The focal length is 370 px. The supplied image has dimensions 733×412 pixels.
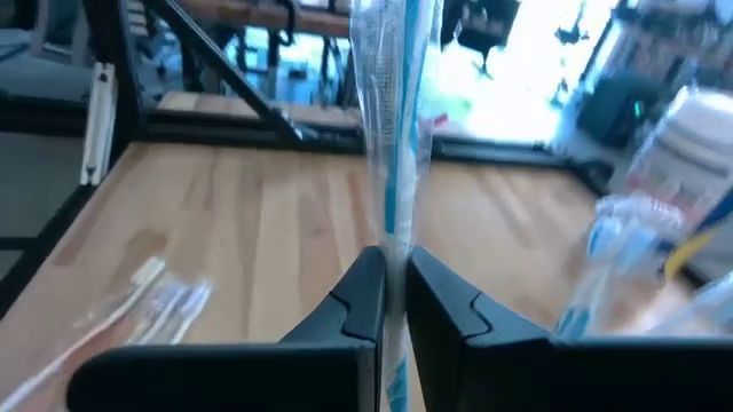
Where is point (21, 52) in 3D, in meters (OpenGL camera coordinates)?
(-1.750, 0.766, -1.888)

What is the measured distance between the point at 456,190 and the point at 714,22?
369.8 cm

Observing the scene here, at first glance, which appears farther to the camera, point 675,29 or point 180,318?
point 675,29

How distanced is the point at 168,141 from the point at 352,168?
26.4 cm

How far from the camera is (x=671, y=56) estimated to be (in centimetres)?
303.6

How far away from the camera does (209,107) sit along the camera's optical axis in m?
0.622

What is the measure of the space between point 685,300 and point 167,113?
2.418 ft

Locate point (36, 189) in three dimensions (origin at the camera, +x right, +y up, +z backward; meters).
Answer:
(-0.364, 0.014, -0.409)

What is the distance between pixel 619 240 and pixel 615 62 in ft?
13.433

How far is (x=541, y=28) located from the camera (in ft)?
13.021

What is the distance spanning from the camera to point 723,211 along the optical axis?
0.392 metres

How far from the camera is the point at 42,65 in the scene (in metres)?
1.718

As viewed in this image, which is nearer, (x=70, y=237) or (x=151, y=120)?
(x=70, y=237)

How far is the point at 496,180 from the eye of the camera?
60.4 cm

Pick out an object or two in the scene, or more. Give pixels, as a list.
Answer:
- plastic-wrapped blue toothbrush [395, 137]

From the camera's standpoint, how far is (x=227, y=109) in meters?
0.621

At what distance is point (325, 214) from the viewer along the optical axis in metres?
0.460

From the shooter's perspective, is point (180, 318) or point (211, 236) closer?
point (180, 318)
